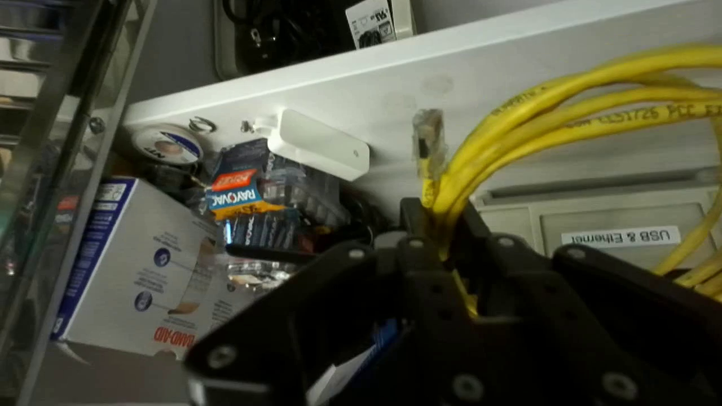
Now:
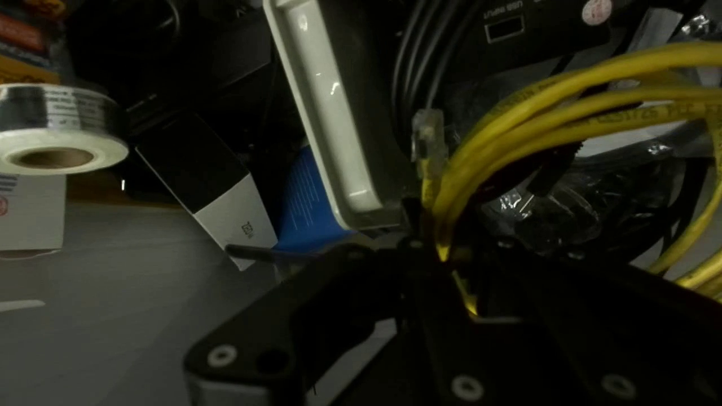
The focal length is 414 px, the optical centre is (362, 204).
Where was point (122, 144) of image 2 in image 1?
hidden
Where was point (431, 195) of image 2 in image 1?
moved
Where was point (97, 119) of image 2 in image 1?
hidden
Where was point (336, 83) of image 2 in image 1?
hidden
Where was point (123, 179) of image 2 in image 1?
hidden
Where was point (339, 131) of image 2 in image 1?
hidden
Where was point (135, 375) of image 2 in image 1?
out of view
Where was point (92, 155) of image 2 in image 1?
hidden
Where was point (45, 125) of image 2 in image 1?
hidden
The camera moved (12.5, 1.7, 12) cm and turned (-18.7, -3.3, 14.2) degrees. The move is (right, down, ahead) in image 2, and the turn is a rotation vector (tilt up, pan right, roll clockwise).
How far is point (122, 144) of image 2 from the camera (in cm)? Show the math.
In image 1: hidden, so can't triangulate
Estimated depth ≈ 20.5 cm
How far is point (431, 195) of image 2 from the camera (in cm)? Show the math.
In image 1: it moved, so can't triangulate
Estimated depth ≈ 15.1 cm
